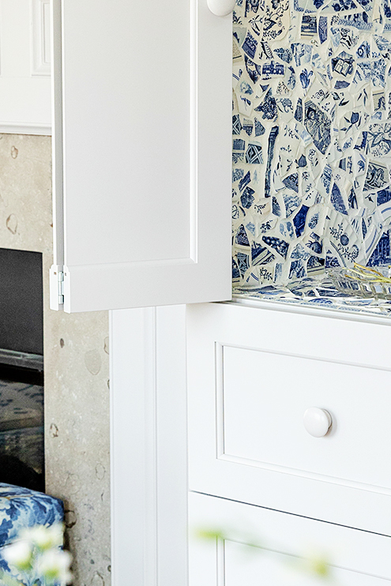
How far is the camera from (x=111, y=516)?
8.92 feet

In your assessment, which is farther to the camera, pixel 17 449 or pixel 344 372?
pixel 17 449

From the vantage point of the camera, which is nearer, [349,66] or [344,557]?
[344,557]

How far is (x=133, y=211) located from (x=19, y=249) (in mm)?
1299

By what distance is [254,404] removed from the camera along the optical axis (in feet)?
5.35

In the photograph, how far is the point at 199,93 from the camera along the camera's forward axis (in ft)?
5.28

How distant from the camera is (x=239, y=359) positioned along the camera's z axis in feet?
5.39

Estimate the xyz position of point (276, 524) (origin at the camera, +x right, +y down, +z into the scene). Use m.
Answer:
(0.10, 0.28, 1.61)

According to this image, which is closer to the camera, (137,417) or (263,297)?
(263,297)

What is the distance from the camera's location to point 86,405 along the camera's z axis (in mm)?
2762

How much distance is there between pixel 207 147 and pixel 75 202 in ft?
0.61

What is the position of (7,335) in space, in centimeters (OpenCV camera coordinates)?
(-41, 9, 294)

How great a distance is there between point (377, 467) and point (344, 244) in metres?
0.44

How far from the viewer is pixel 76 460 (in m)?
2.80

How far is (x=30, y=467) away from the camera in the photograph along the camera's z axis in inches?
115

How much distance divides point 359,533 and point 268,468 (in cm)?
16

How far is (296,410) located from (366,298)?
0.52ft

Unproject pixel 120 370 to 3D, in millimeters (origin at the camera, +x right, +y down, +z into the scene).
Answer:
(-149, 155, 2665)

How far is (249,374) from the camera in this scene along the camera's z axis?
1.63m

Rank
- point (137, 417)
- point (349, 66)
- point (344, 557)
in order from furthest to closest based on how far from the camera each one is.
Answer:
point (137, 417) > point (349, 66) > point (344, 557)

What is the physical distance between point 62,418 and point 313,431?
1343mm

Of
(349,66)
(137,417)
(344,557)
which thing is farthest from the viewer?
(137,417)

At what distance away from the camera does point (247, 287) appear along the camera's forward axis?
5.62ft
